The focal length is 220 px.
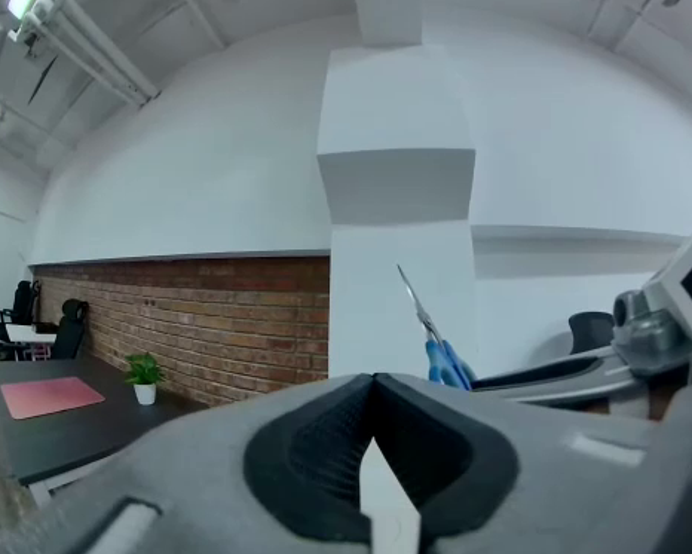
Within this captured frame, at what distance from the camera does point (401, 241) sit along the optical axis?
619 millimetres

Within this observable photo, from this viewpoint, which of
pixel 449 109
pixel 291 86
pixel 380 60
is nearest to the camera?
pixel 449 109

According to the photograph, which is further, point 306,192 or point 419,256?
point 306,192

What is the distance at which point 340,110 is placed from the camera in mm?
551

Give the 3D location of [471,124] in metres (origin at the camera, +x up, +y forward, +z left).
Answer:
(0.568, 0.644, -0.449)

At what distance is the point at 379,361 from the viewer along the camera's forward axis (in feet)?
1.91

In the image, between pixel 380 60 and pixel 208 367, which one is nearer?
pixel 380 60

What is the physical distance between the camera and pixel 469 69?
68.2cm

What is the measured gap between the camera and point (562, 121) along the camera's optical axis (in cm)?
56.2

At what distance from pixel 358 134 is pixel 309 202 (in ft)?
1.00

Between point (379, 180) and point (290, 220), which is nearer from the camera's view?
point (379, 180)

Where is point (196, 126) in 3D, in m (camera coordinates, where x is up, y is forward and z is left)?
(0.814, 0.997, 0.850)

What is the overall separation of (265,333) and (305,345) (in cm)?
17.9

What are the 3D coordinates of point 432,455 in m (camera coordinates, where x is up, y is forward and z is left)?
(-0.066, 0.066, -0.030)

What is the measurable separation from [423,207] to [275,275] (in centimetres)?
62.5

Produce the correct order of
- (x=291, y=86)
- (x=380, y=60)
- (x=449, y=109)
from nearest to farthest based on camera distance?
(x=449, y=109) → (x=380, y=60) → (x=291, y=86)

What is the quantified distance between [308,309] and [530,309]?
0.83 m

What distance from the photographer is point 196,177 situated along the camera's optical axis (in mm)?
915

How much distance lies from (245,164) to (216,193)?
0.18m

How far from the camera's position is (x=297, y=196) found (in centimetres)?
77.3

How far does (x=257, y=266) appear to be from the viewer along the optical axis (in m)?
0.93

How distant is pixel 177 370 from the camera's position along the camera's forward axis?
3.171 ft

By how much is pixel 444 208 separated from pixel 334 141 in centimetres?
35.4
